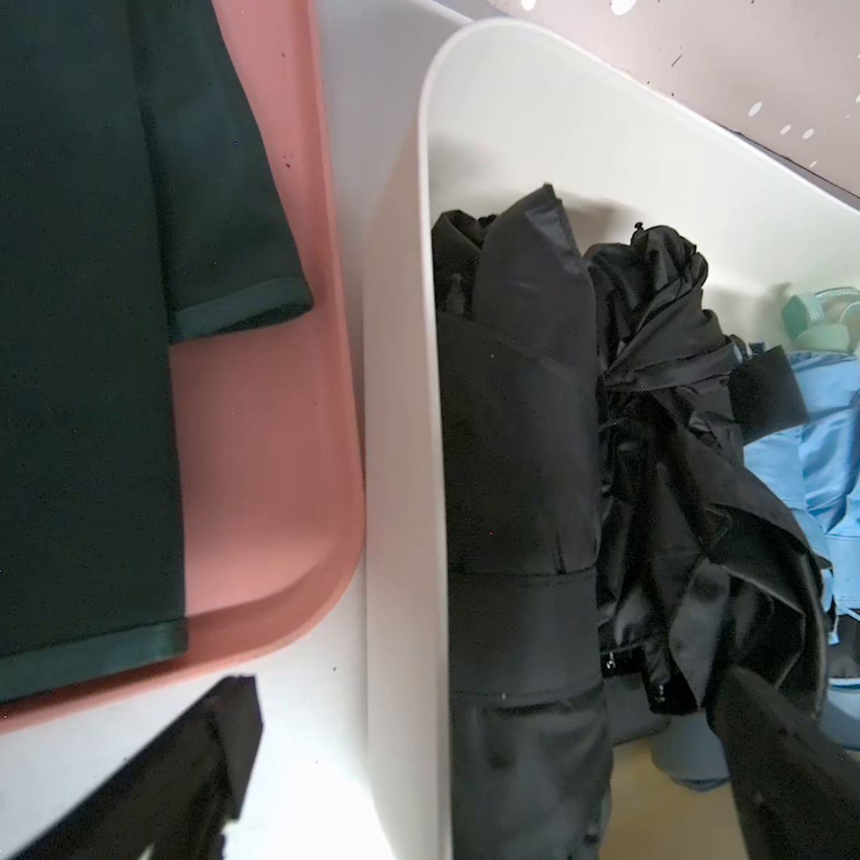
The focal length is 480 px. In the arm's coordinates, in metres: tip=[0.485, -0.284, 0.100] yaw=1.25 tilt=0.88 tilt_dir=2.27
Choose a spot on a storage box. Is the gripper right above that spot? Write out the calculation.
Storage box: pixel (529, 115)
Going straight down, the gripper lands at: (373, 641)
Error right in the image ≈ 0.030 m
Error up in the image ≈ 0.165 m
Image right, in the arm's axes = (cos(yaw), sin(yaw)) = (cos(1.25), sin(1.25)) = (0.315, 0.949)
Image up, in the arm's axes = (-sin(yaw), cos(yaw)) = (-0.949, 0.315)
Move = error right · image right + error up · image up = 0.030 · (0.315, 0.949) + 0.165 · (-0.949, 0.315) = (-0.147, 0.080) m
Target = tip + move = (0.485, -0.284) + (-0.147, 0.080) = (0.338, -0.204) m
Distance to move = √((-0.147)² + 0.080²) = 0.167 m
Lined up (within 0.02 m)? 0.167 ≥ 0.02, so no
